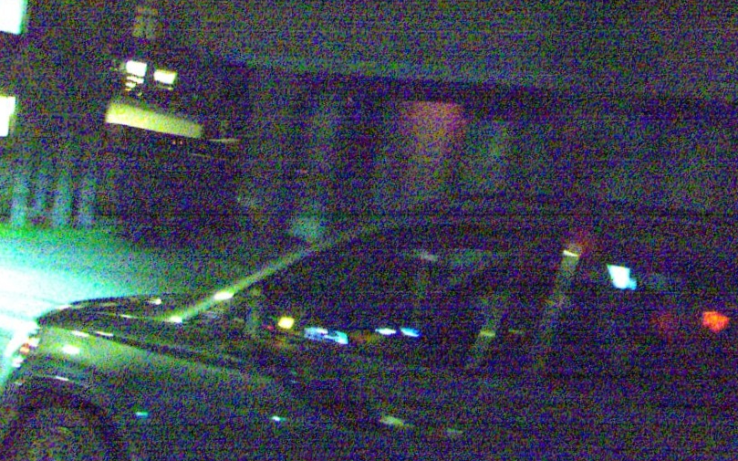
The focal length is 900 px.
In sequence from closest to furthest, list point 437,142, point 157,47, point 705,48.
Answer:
point 705,48
point 437,142
point 157,47

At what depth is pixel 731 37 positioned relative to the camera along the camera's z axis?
1153 cm

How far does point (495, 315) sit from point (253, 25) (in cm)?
1410

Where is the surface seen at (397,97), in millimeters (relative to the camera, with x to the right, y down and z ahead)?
(570, -2431, 17047)

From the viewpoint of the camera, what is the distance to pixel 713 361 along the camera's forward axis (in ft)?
10.3

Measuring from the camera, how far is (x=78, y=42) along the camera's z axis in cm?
1560

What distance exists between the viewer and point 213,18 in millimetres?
17344

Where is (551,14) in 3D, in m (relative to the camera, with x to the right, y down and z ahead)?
(2.07, -2.34, 9.99)

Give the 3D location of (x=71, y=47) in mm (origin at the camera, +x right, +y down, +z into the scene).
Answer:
(-5040, -3009, 15648)

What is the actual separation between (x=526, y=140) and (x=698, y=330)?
12915 millimetres

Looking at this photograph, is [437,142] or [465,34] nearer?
[465,34]

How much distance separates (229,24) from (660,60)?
31.5 feet

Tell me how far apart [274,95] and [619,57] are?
10243 millimetres

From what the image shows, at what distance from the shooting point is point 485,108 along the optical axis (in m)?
15.8

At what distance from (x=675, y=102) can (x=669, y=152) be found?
89 centimetres

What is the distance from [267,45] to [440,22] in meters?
3.72

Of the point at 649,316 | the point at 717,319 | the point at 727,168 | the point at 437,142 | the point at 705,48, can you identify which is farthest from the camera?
the point at 437,142

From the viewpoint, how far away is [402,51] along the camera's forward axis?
14549mm

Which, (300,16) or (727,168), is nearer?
(727,168)

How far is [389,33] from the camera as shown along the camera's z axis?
14.8 meters

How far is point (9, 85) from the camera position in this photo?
28.5m

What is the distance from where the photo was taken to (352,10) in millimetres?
15253

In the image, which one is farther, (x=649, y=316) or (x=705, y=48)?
(x=705, y=48)
